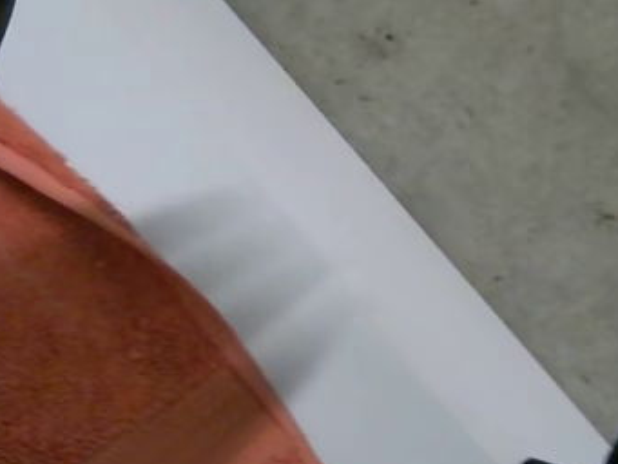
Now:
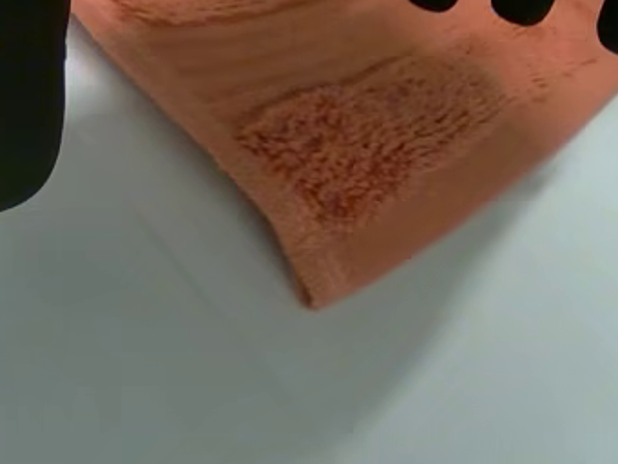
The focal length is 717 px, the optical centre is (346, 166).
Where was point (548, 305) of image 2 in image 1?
out of view
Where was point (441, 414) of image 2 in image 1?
out of view
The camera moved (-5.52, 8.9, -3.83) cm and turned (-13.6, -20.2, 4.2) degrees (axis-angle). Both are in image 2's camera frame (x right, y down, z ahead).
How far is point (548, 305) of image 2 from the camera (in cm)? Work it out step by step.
Same point in image 1: out of view, so can't triangulate
Estimated depth: about 17.3 cm
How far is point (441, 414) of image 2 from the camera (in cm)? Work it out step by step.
Same point in image 1: out of view, so can't triangulate
Estimated depth: about 14.5 cm
